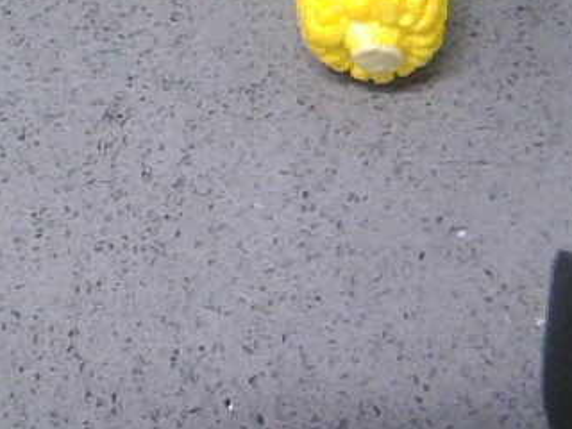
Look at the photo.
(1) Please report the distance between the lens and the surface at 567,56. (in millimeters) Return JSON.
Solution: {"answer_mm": 311}
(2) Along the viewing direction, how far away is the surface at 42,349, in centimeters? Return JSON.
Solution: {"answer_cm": 26.3}
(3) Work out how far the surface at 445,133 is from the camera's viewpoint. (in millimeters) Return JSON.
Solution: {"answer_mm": 297}
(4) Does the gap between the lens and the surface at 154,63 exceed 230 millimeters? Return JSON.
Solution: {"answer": true}
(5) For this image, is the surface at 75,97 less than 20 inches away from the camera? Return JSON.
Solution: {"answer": true}
